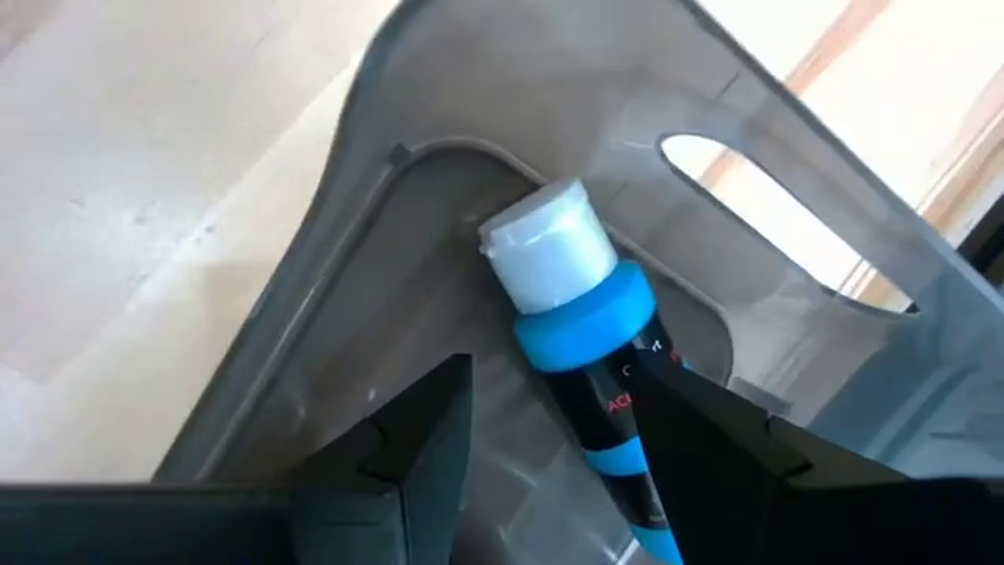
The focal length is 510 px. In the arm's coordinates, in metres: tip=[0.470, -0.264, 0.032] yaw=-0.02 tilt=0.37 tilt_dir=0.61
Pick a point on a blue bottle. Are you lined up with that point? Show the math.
Blue bottle: pixel (590, 331)
Where the gripper would land: (548, 359)
Error right in the picture ~ 0.009 m
Error up in the picture ~ 0.007 m
Picture right, in the arm's axes = (cos(yaw), sin(yaw)) = (cos(-0.02), sin(-0.02)) = (1.000, -0.020)
Picture up, in the arm's axes = (-sin(yaw), cos(yaw)) = (0.020, 1.000)
Move = error right * picture right + error up * picture up = 0.009 * (1.000, -0.020) + 0.007 * (0.020, 1.000) = (0.009, 0.007) m
Goal = tip + move = (0.470, -0.264) + (0.009, 0.007) = (0.479, -0.257) m
Distance to move = sqrt(0.009**2 + 0.007**2) = 0.011 m
Lined up (within 0.02 m)? 0.011 < 0.02, so yes
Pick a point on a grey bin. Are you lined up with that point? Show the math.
Grey bin: pixel (518, 93)
Where the gripper would land: (548, 359)
Error right in the picture ~ 0.001 m
Error up in the picture ~ 0.064 m
Picture right, in the arm's axes = (cos(yaw), sin(yaw)) = (cos(-0.02), sin(-0.02)) = (1.000, -0.020)
Picture up, in the arm's axes = (-sin(yaw), cos(yaw)) = (0.020, 1.000)
Move = error right * picture right + error up * picture up = 0.001 * (1.000, -0.020) + 0.064 * (0.020, 1.000) = (0.002, 0.064) m
Goal = tip + move = (0.470, -0.264) + (0.002, 0.064) = (0.472, -0.200) m
Distance to move = sqrt(0.002**2 + 0.064**2) = 0.064 m
Lined up (within 0.02 m)? 0.064 >= 0.02, so no
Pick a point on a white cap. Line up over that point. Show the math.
White cap: pixel (549, 251)
Where the gripper would land: (548, 359)
Error right in the picture ~ 0.000 m
Error up in the picture ~ 0.025 m
Picture right, in the arm's axes = (cos(yaw), sin(yaw)) = (cos(-0.02), sin(-0.02)) = (1.000, -0.020)
Picture up, in the arm's axes = (-sin(yaw), cos(yaw)) = (0.020, 1.000)
Move = error right * picture right + error up * picture up = 0.000 * (1.000, -0.020) + 0.025 * (0.020, 1.000) = (0.001, 0.025) m
Goal = tip + move = (0.470, -0.264) + (0.001, 0.025) = (0.471, -0.239) m
Distance to move = sqrt(0.001**2 + 0.025**2) = 0.025 m
Lined up before moving (within 0.02 m)? 0.025 >= 0.02, so no
